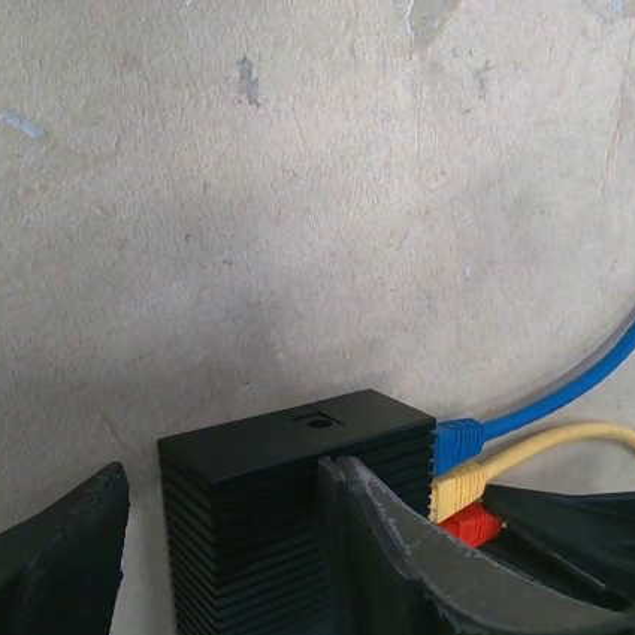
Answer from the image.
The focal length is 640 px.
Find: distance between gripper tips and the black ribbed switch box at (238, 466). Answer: 7 mm.
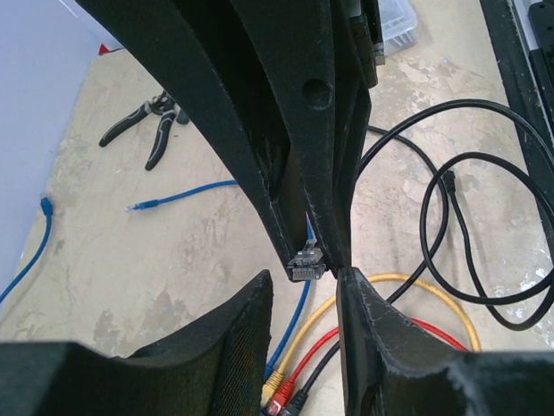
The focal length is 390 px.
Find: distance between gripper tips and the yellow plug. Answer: 271 mm.
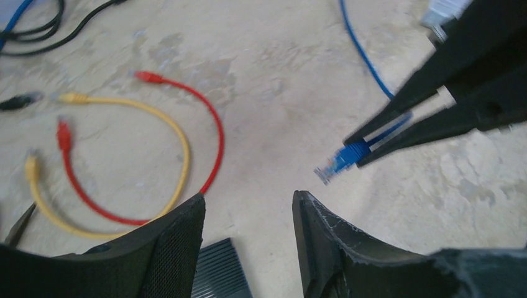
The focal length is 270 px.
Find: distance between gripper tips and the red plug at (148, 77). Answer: 277 mm.
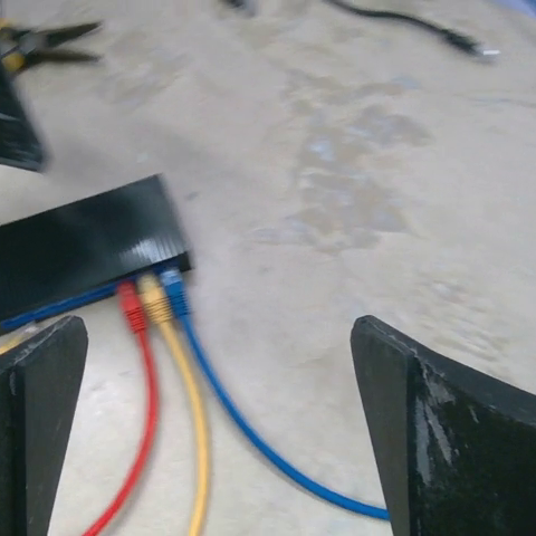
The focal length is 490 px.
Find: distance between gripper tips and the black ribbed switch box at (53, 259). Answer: 200 mm.
